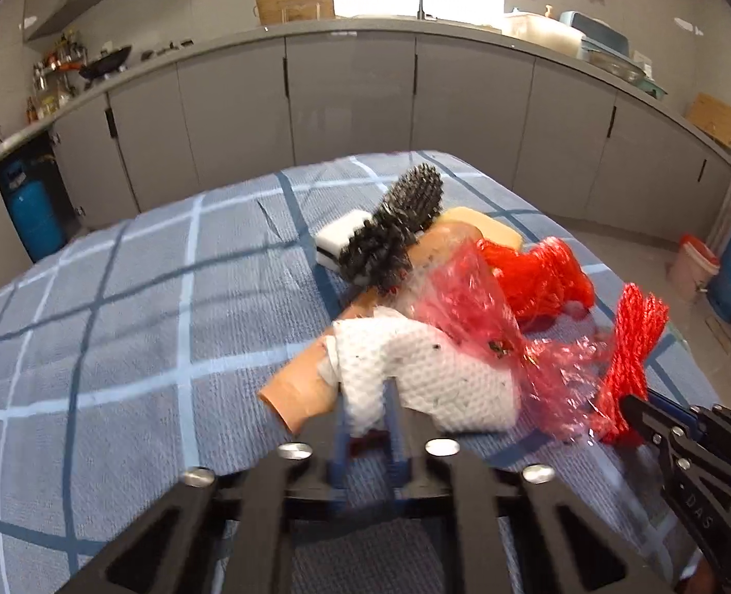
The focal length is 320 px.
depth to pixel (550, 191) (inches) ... 44.3
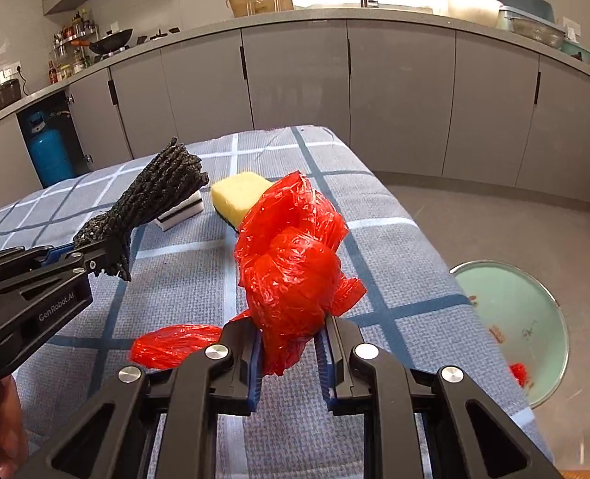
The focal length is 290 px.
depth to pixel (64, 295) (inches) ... 3.6
